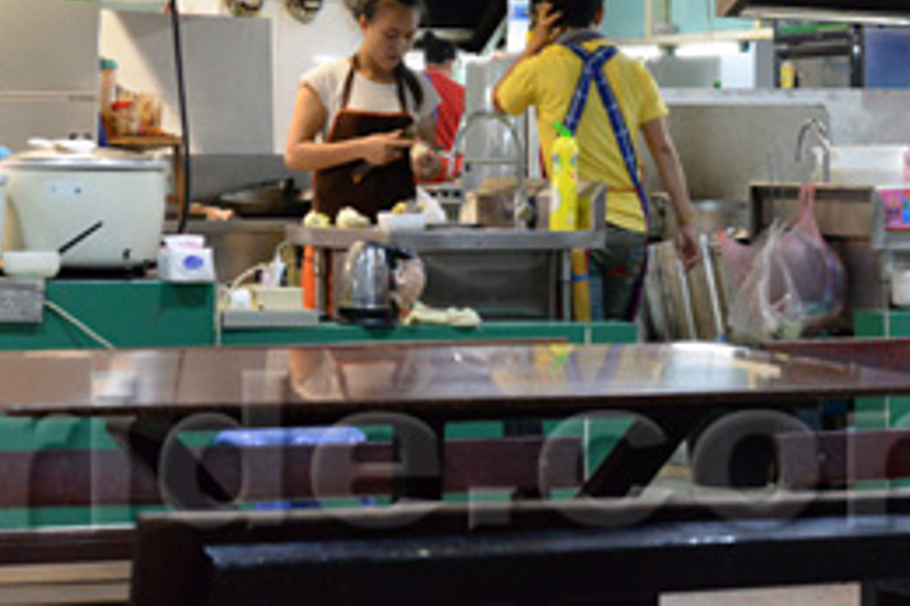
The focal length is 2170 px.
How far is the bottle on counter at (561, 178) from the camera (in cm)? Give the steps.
Endpoints: (563, 127), (563, 231)
Physical span ≈ 30.9 cm
Span in pixels = 231 - 127 = 104 px
Distance from the camera = focal length × physical span / span in pixels = 2170 × 30.9 / 104 = 644.7 cm
